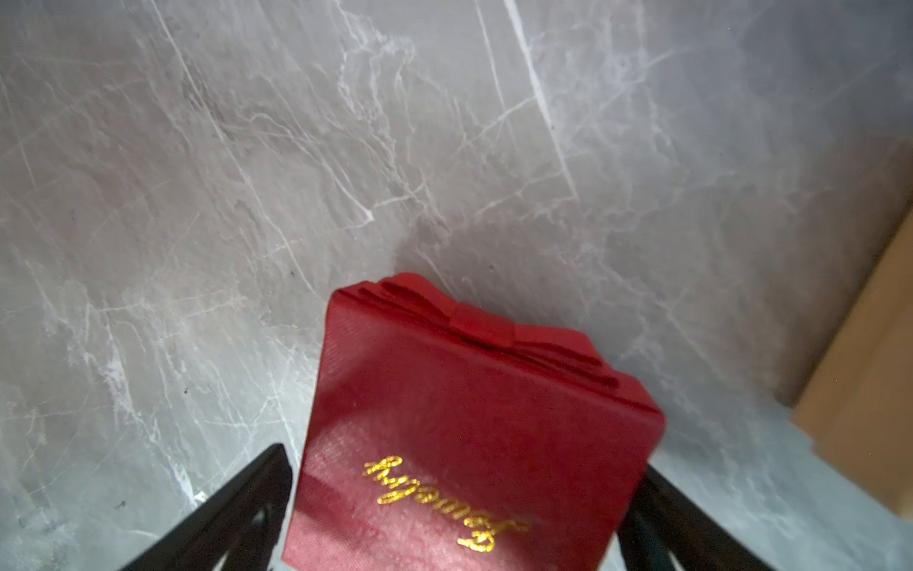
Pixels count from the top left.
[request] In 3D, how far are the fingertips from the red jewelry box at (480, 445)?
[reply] Looks like 2.4 cm.
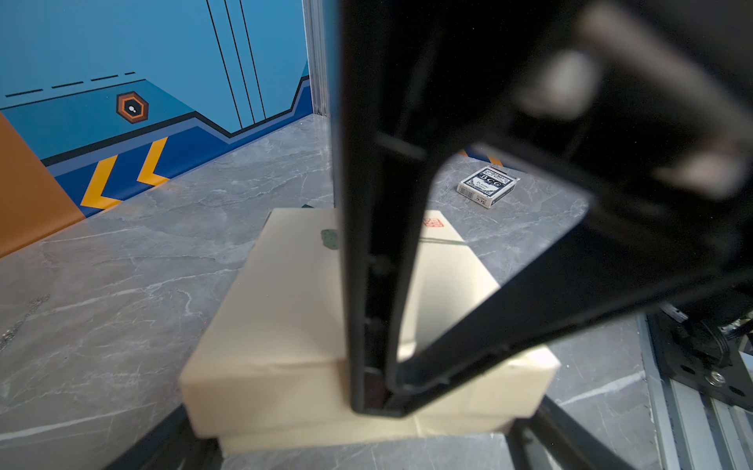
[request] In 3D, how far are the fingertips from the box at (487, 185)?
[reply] Looks like 45.0 cm.
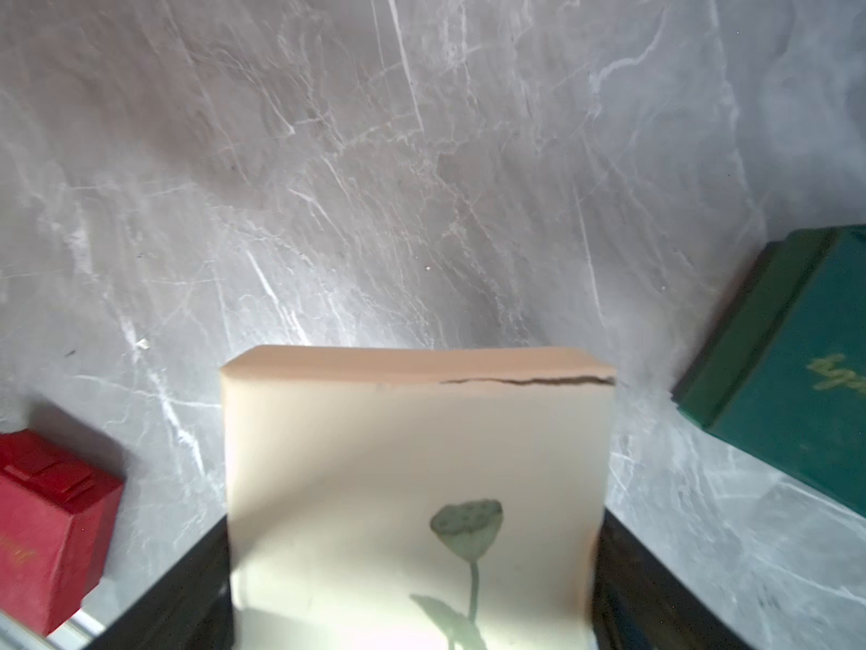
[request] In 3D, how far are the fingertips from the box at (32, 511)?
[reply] Looks like 25.4 cm.
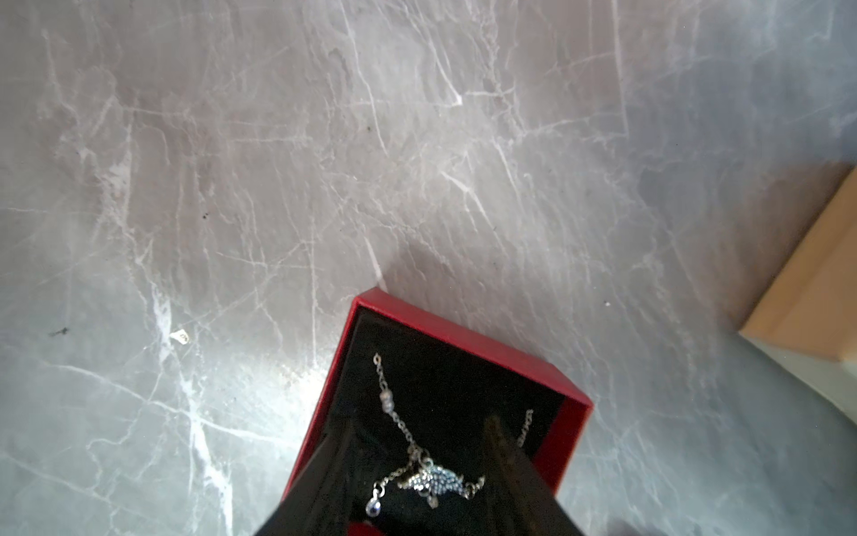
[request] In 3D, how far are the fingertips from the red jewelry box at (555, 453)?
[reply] Looks like 4.7 cm.
